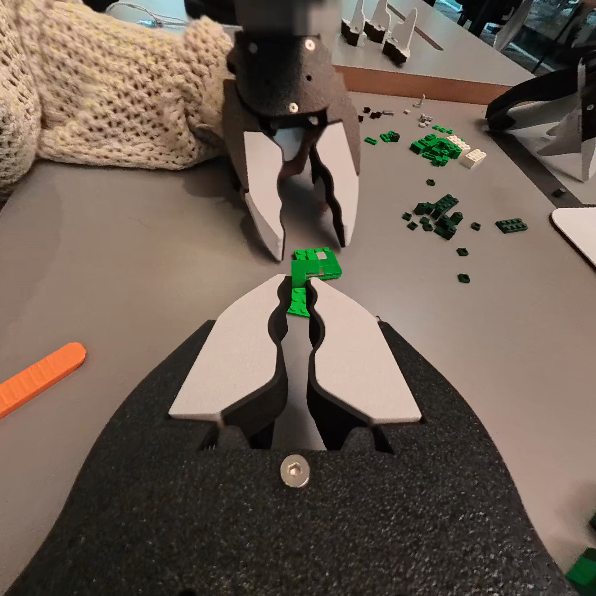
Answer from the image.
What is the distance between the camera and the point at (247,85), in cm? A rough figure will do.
That's 17 centimeters.

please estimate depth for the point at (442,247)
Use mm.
Close to 245 millimeters.

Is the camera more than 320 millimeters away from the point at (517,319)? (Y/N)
N.

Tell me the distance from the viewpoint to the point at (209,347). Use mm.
Estimated at 83 millimeters.

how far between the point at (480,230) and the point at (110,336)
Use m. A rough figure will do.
About 0.35 meters apart.

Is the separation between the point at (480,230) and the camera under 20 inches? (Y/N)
Y.

